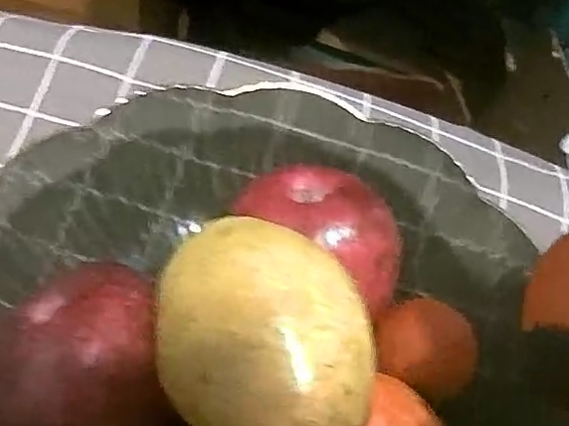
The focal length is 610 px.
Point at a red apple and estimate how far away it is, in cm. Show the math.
Location: (327, 206)
Edges: (265, 174), (398, 271)
Size in the image = √((398 - 265)² + (271 - 174)²) = 165 px
Physical size ≈ 6.1 cm
Depth = focal length × physical size / size in the image = 610 × 6.1 / 165 = 22.6 cm
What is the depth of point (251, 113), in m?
0.288
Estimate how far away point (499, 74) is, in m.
0.628
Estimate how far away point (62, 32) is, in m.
0.297
